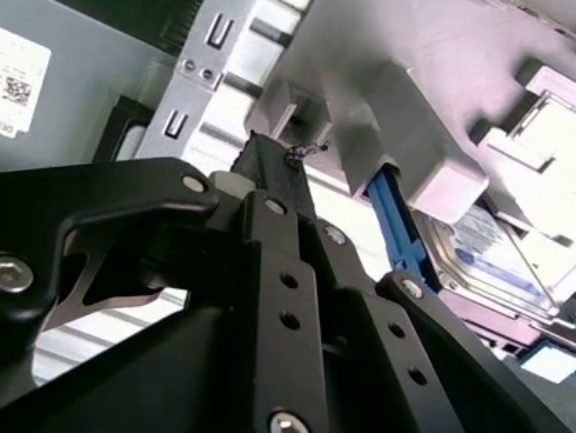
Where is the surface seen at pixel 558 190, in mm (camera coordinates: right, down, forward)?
(201, -19, 430)

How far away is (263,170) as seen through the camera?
14.1 centimetres

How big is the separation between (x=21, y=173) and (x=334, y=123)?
1.013 ft

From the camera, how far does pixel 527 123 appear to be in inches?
14.80

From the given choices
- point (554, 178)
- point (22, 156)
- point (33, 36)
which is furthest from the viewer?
point (554, 178)

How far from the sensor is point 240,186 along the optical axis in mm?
132

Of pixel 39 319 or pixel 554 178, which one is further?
pixel 554 178

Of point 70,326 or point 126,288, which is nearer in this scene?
point 126,288

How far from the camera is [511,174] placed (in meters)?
0.410

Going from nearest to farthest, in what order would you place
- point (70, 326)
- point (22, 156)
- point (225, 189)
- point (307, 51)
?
point (225, 189), point (22, 156), point (307, 51), point (70, 326)

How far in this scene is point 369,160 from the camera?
1.202ft

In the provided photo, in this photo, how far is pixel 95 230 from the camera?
90mm

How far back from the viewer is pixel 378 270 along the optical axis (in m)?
0.462

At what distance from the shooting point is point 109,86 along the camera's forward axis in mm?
201

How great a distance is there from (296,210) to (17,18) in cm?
13.4

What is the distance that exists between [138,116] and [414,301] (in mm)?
128

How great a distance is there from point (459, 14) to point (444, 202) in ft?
0.505

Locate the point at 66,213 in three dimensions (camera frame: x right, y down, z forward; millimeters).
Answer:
(-36, -1, 85)

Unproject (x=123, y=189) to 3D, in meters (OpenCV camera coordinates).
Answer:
(-0.031, -0.005, 0.099)

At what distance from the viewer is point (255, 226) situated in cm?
10.9

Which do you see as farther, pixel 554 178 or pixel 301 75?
pixel 554 178

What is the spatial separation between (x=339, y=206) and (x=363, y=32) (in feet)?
0.439

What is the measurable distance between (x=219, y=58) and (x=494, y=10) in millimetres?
232
